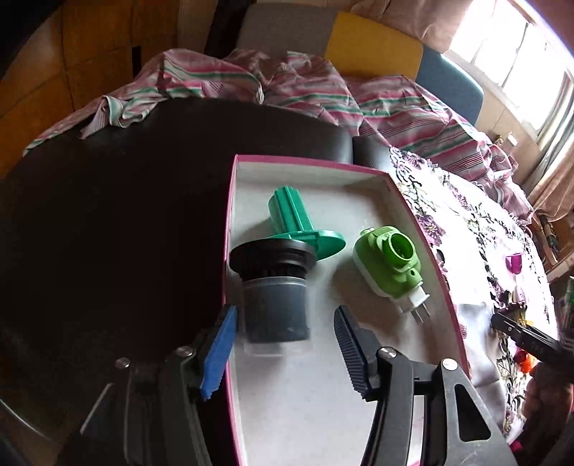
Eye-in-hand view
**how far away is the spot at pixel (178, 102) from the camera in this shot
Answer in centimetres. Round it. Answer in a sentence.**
Relative to the camera, the spot at pixel (178, 102) sits at a depth of 35 cm.

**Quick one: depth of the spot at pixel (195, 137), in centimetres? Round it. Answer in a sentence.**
Relative to the camera, the spot at pixel (195, 137) sits at a depth of 28 cm.

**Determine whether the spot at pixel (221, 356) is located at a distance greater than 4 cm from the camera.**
yes

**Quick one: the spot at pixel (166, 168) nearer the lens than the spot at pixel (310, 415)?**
no

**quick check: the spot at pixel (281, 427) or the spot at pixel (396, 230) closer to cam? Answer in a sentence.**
Comparing how far the spot at pixel (281, 427) and the spot at pixel (396, 230) are from the camera, the nearer is the spot at pixel (281, 427).

